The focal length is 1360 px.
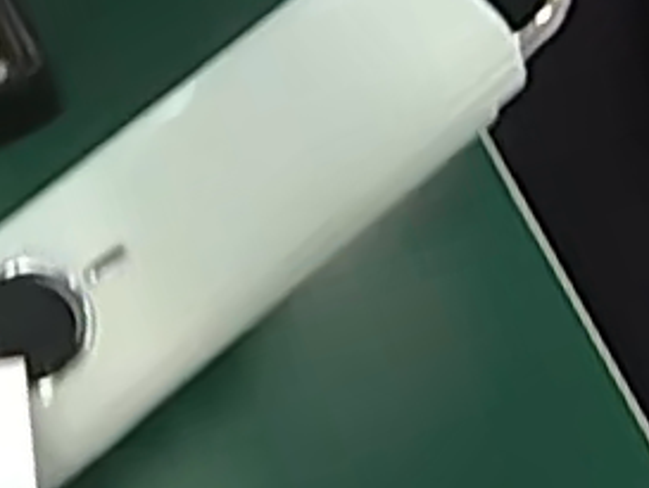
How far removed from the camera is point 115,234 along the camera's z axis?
0.229m

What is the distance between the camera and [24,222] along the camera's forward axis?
0.234m

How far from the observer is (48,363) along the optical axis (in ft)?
0.725

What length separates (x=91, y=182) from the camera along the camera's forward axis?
0.779 ft

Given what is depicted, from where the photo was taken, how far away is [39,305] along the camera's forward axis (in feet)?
0.732

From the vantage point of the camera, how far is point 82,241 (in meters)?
0.229

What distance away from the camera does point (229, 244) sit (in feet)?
0.767

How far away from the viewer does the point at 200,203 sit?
0.233 metres
